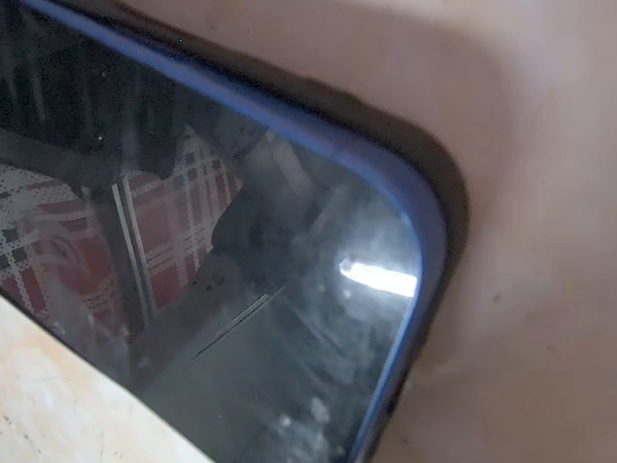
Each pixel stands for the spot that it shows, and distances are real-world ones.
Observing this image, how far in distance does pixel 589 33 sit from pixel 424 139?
0.022m

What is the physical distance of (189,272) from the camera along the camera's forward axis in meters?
0.084

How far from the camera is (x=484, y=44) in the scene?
0.202 ft

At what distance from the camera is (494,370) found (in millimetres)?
79

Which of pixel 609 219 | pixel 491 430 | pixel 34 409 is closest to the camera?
pixel 609 219

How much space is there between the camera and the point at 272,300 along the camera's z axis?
77mm

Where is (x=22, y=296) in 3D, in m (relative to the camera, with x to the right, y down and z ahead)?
(-0.066, 0.014, 0.118)

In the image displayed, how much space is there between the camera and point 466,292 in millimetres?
76

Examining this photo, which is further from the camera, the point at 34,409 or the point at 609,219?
the point at 34,409

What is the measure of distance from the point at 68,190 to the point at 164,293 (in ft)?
0.083

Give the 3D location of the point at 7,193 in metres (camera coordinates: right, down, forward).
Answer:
(-0.061, -0.007, 0.104)

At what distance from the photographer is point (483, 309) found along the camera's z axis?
7.6cm

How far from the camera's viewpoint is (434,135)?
0.226ft

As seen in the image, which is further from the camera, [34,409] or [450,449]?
[34,409]

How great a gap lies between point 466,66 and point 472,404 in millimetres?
51

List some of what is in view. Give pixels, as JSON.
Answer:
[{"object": "phone case", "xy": [442, 225]}]

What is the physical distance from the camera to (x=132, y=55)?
0.073 metres
